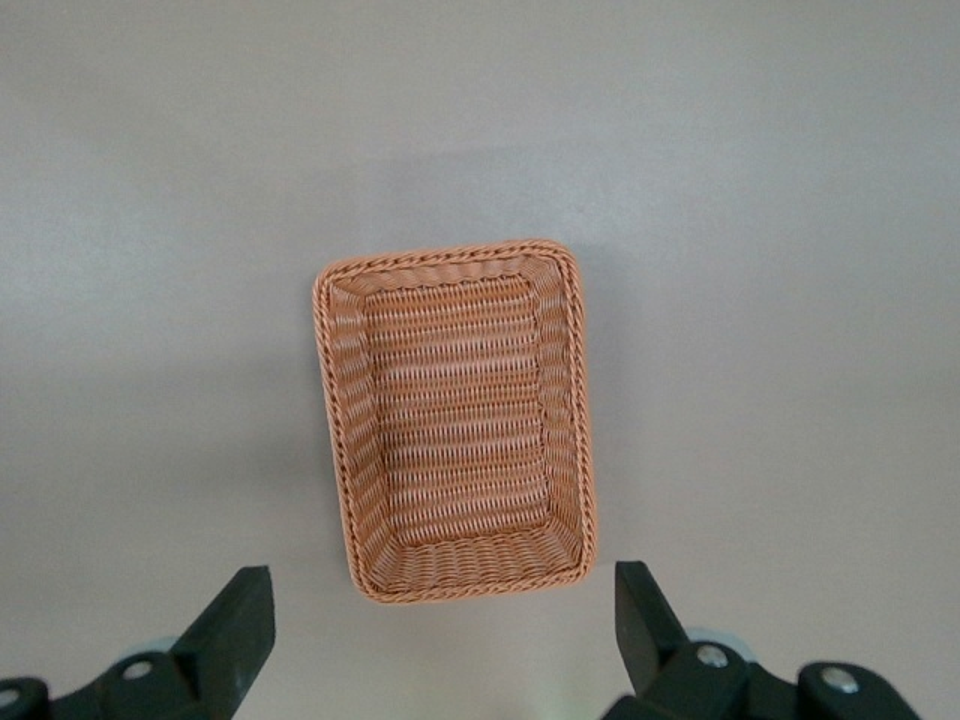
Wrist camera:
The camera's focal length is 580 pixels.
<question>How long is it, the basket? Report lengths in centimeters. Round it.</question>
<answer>34 cm</answer>
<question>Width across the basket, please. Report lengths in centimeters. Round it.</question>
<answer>24 cm</answer>
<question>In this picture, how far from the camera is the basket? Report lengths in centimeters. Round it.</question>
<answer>60 cm</answer>
